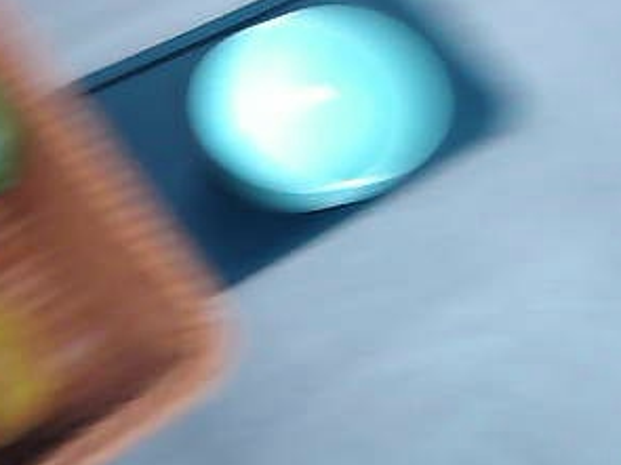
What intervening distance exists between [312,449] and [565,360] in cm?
15.4

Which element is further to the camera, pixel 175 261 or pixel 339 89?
pixel 339 89

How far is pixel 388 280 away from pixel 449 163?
0.095 metres

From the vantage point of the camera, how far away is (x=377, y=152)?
1.816ft

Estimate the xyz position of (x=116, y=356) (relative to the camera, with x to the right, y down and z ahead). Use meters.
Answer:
(-0.099, 0.064, 0.486)

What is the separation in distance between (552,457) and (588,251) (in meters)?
0.134

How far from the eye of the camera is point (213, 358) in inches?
17.09

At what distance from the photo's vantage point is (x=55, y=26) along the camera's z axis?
60.2 cm

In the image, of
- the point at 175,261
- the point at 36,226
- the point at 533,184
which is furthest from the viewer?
the point at 533,184

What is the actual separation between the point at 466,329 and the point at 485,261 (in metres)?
0.047

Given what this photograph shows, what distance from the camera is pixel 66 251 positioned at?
509mm

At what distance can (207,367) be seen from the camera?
1.417 ft

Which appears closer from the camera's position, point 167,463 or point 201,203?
point 167,463

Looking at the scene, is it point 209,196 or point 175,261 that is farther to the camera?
point 209,196

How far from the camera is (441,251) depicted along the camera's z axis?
1.839ft

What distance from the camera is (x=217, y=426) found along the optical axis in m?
0.484

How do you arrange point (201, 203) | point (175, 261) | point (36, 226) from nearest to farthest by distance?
point (175, 261) < point (36, 226) < point (201, 203)

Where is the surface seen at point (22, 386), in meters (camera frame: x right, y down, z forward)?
(-0.129, 0.069, 0.424)

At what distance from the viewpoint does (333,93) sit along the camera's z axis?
578mm

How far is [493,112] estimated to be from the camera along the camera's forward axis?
2.026 feet

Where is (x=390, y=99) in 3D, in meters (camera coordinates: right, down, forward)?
(0.047, -0.078, 0.564)

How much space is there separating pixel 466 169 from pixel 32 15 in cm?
28.9

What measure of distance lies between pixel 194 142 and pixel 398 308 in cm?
15.7
